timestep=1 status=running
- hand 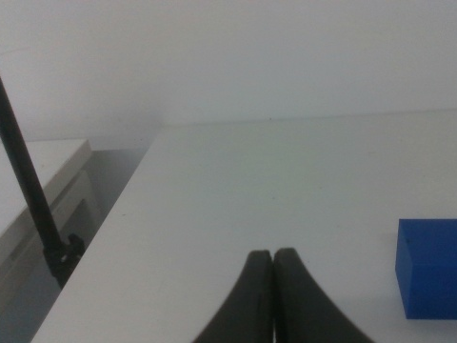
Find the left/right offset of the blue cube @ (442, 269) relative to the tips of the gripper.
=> Right: 111 millimetres.
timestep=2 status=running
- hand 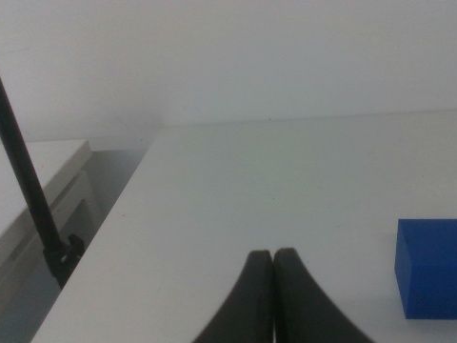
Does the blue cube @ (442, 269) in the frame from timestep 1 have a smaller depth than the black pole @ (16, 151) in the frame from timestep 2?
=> Yes.
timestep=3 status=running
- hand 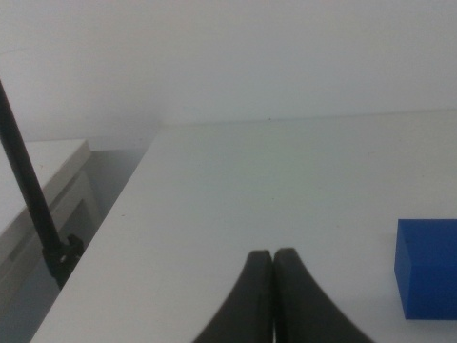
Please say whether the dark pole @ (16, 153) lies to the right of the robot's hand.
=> No.
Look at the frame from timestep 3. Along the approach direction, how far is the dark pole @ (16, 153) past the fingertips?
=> 288 millimetres.
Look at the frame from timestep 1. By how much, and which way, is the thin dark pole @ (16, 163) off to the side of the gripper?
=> Left: 238 millimetres.
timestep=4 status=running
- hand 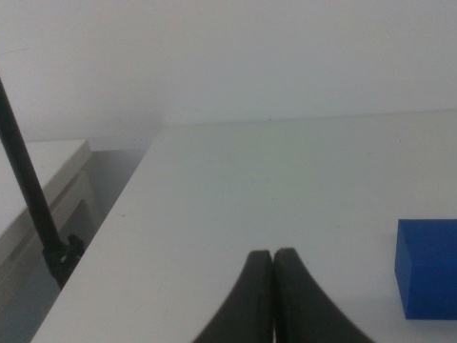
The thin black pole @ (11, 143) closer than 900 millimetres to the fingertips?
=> Yes.
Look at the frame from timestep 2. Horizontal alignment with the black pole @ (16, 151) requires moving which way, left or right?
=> Left.
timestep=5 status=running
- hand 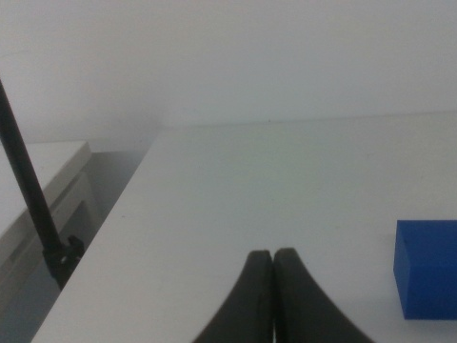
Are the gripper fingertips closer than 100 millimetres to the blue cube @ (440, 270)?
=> No.
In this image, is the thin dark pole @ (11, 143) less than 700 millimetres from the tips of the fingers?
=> Yes.
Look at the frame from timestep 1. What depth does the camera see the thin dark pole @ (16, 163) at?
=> 411 millimetres.
